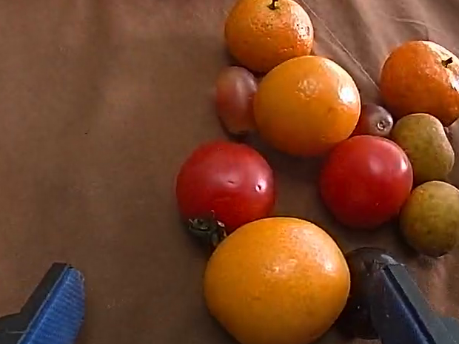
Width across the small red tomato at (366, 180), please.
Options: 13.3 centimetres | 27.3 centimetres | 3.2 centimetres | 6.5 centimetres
3.2 centimetres
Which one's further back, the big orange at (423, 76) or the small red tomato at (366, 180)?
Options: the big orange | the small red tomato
the big orange
